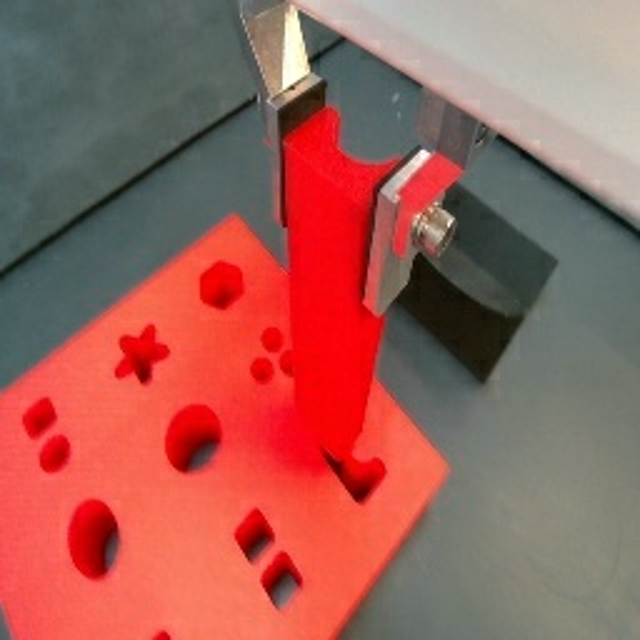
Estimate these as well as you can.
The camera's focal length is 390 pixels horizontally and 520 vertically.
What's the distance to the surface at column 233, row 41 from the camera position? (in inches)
The estimated depth of the surface at column 233, row 41 from the camera is 18.4 inches.
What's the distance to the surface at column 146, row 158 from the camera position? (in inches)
The estimated depth of the surface at column 146, row 158 from the camera is 16.7 inches.
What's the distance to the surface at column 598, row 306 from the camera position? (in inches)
The estimated depth of the surface at column 598, row 306 from the camera is 14.1 inches.
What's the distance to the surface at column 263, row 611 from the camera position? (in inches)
The estimated depth of the surface at column 263, row 611 from the camera is 8.2 inches.
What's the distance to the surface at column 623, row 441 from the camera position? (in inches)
The estimated depth of the surface at column 623, row 441 from the camera is 11.9 inches.
